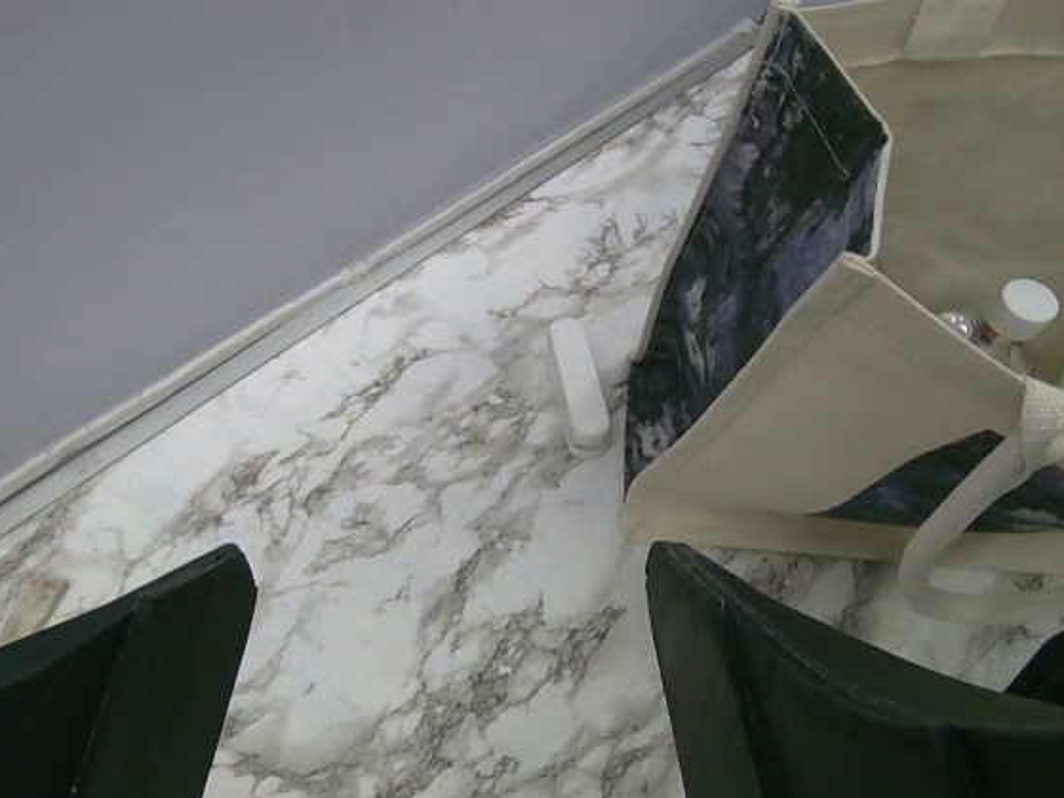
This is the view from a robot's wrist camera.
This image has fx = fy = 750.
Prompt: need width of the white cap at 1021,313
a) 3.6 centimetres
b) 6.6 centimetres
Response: a

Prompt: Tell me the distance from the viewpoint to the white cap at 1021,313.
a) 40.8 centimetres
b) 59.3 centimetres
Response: a

